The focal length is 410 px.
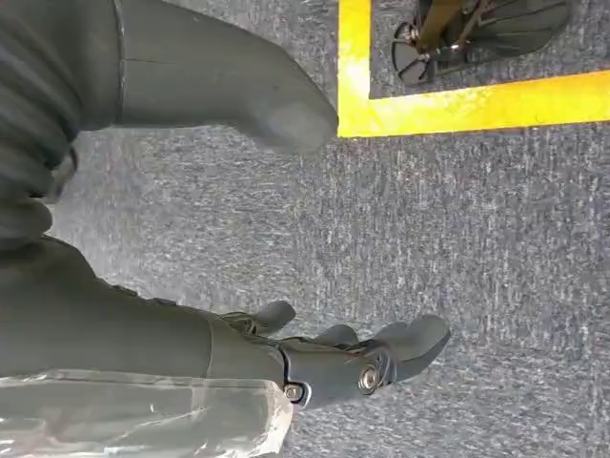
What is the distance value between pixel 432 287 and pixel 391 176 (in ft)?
0.627

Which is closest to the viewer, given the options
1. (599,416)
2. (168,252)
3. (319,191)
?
(599,416)

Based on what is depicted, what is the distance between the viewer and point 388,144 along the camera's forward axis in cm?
67.2

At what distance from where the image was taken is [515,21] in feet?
1.728

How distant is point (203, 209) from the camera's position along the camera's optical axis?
0.944 m

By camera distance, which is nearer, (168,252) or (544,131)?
(544,131)

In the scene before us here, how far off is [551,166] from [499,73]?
15.0cm

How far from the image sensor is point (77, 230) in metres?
1.284

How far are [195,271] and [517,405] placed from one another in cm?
70.3

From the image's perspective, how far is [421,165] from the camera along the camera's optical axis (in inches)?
25.19

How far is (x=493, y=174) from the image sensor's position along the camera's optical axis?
0.576 meters

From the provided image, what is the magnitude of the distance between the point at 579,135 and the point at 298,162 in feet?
1.503

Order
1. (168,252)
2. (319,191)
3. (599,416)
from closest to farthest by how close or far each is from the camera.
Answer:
1. (599,416)
2. (319,191)
3. (168,252)

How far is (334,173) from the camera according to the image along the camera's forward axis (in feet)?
2.417

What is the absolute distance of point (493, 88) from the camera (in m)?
0.570

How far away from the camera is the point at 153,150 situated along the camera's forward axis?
103.9 cm

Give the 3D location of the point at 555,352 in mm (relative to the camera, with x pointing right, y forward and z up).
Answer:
(346, 540, -171)

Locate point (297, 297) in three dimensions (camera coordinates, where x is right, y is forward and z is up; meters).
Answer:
(-0.012, 0.802, -0.132)

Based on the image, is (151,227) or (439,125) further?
(151,227)

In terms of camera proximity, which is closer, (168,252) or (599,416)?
(599,416)

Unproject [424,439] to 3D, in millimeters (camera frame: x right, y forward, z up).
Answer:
(199, 665, -349)

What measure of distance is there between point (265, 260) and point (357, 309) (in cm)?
22.5

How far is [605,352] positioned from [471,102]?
1.270 feet
